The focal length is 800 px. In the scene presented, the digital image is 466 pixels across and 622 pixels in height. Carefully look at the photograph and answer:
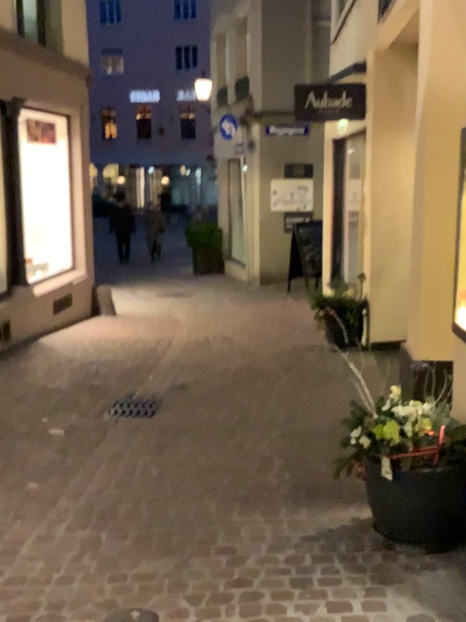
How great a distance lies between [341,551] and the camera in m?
3.23

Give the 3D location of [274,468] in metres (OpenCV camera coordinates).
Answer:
(0.23, 0.87, 4.39)

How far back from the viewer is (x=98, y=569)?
314 centimetres

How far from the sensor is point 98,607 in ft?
9.29

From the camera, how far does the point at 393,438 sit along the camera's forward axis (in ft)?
10.3

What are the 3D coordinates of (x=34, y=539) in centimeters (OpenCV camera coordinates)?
(-85, 98, 346)

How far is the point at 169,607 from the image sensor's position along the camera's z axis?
280 centimetres

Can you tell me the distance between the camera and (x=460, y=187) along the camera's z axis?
11.4 ft

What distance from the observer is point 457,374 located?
353 centimetres

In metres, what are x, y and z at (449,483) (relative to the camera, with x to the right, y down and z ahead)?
(0.87, 0.69, 3.18)

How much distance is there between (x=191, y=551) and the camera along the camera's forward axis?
329cm

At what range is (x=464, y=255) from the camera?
3539 millimetres
